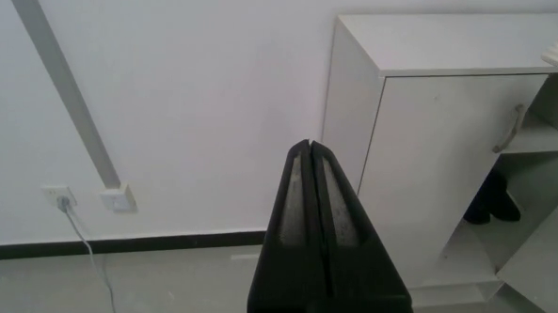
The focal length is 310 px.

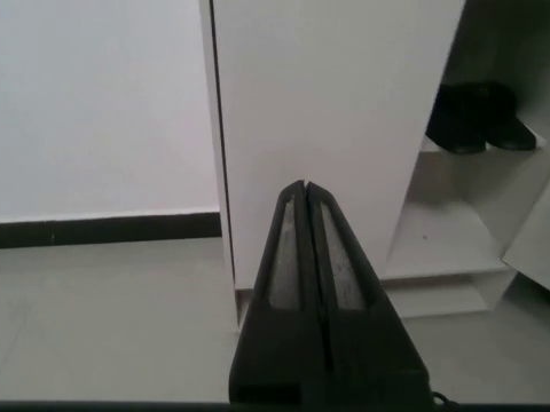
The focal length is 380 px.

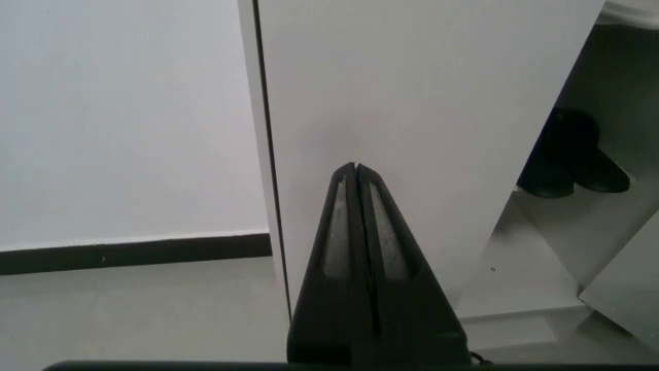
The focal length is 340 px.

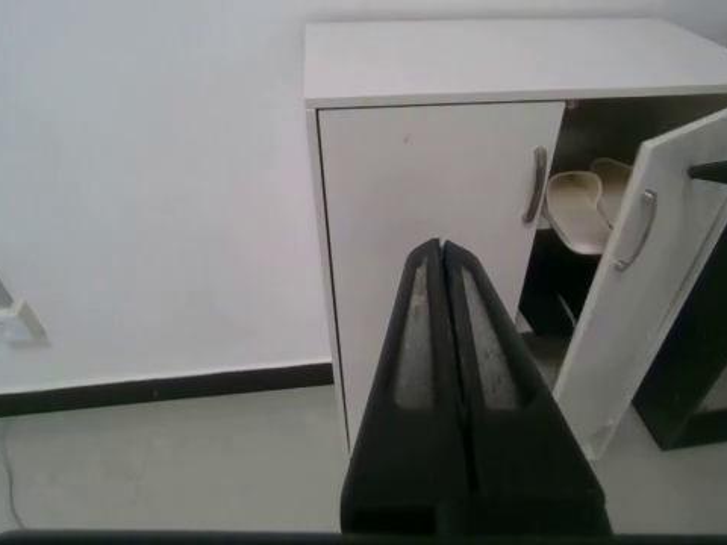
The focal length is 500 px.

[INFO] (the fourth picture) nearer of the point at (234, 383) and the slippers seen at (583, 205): the slippers seen at (583, 205)
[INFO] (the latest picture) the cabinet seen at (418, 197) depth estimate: 0.498 meters
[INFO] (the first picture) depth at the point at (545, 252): 0.688 meters
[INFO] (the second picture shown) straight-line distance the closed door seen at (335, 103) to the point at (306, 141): 0.051 meters
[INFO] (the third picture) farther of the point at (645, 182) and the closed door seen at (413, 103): the point at (645, 182)
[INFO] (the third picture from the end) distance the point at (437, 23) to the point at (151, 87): 0.448 meters
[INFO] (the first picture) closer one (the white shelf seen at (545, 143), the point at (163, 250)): the white shelf seen at (545, 143)
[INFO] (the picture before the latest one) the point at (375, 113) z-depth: 0.246 meters
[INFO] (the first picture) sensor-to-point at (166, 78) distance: 0.646 meters
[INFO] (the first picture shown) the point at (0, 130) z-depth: 0.699 meters
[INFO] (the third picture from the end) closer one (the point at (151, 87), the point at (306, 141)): the point at (306, 141)
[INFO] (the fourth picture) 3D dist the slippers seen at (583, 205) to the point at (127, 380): 0.907 meters
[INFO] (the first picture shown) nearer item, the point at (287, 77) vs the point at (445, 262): the point at (287, 77)
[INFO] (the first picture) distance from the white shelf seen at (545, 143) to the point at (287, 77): 0.542 meters
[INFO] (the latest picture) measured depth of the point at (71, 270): 0.848 meters
